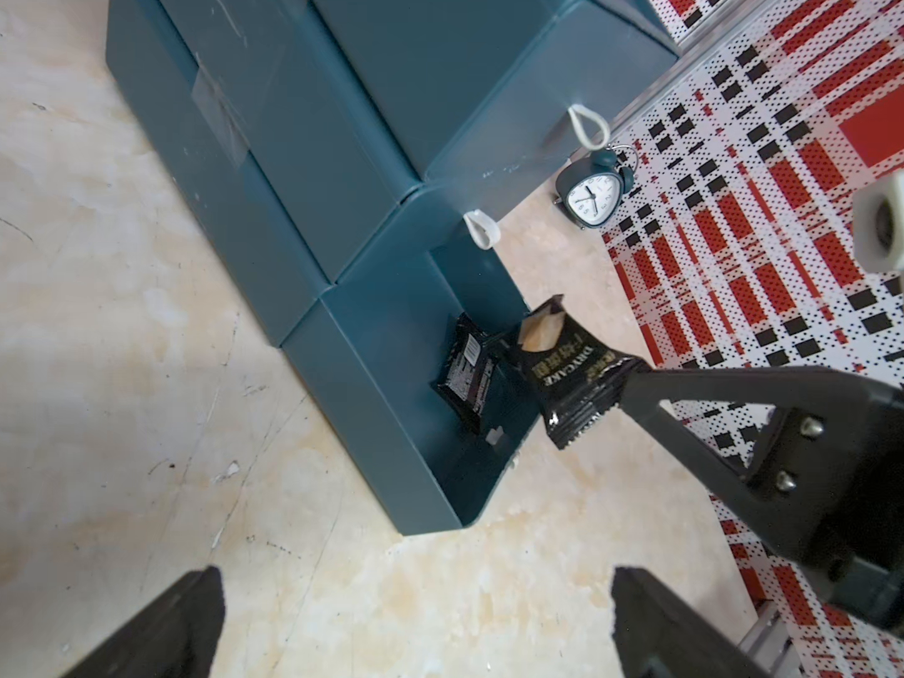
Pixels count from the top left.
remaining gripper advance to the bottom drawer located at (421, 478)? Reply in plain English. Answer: The forward offset of the bottom drawer located at (421, 478) from the gripper's fingertips along the approach axis is 11.5 cm.
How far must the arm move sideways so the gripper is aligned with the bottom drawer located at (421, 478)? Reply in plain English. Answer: Measured left/right from the fingertips, the bottom drawer located at (421, 478) sits 0.5 cm to the right.
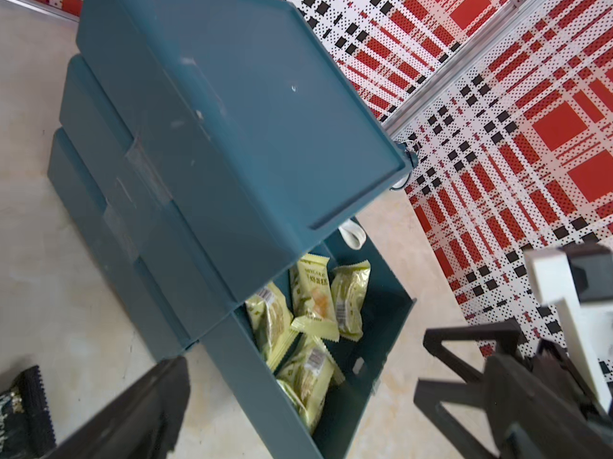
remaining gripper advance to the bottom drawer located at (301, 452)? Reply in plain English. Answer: The forward offset of the bottom drawer located at (301, 452) from the gripper's fingertips along the approach axis is 5.5 cm.
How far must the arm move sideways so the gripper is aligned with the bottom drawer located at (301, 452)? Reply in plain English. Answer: Measured left/right from the fingertips, the bottom drawer located at (301, 452) sits 2.1 cm to the left.
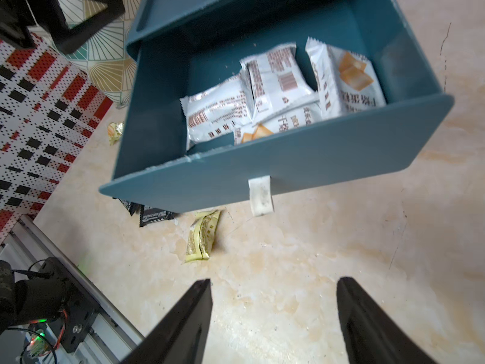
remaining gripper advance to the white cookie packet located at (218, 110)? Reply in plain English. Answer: The forward offset of the white cookie packet located at (218, 110) from the gripper's fingertips along the approach axis is 11.2 cm.
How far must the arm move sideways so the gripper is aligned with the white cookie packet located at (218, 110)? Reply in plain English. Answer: Measured left/right from the fingertips, the white cookie packet located at (218, 110) sits 4.5 cm to the left.
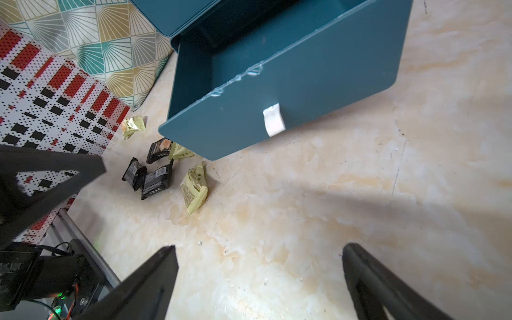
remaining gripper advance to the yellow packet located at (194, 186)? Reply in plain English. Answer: The forward offset of the yellow packet located at (194, 186) from the gripper's fingertips along the approach axis is 16.2 cm.
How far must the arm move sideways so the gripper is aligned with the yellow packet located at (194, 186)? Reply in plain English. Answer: Measured left/right from the fingertips, the yellow packet located at (194, 186) sits 9.7 cm to the left.
